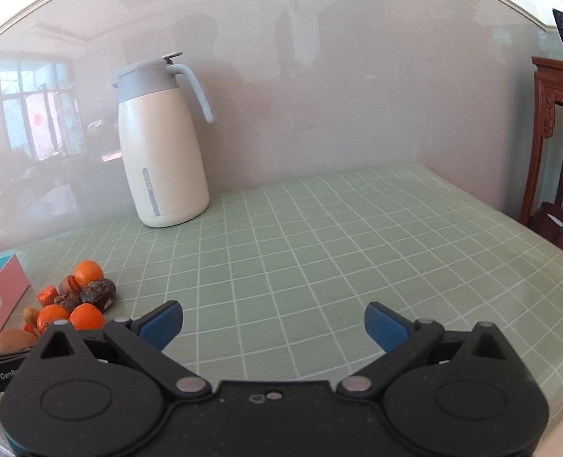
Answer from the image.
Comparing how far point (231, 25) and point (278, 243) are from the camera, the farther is point (231, 25).
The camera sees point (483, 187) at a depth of 27.1 in.
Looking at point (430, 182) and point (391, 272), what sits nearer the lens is point (391, 272).
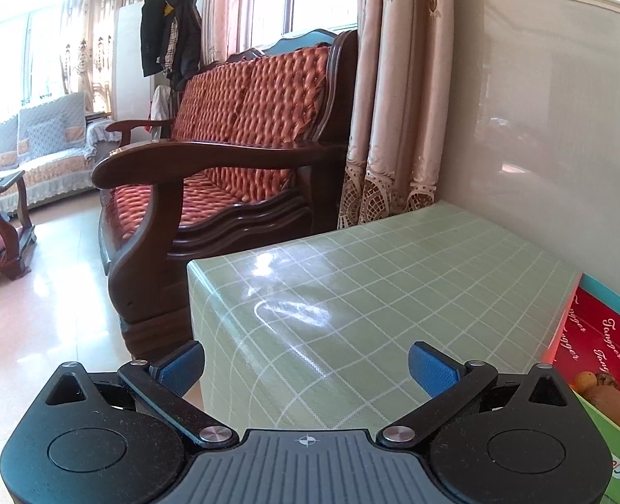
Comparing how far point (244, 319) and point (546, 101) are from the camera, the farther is point (546, 101).
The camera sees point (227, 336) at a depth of 10.5 in.
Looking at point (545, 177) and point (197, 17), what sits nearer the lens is point (545, 177).
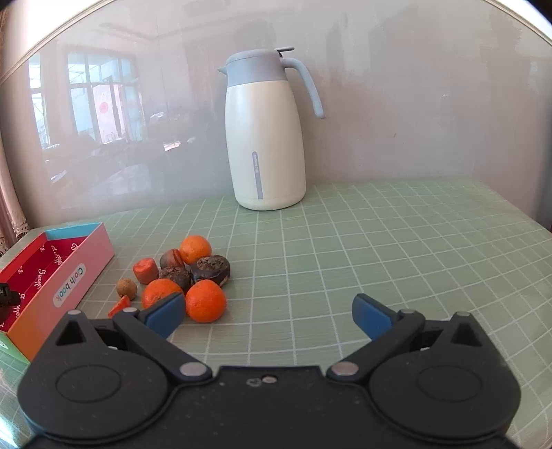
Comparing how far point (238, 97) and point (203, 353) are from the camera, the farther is point (238, 97).
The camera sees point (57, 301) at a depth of 8.6 in.
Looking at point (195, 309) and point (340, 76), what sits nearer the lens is point (195, 309).
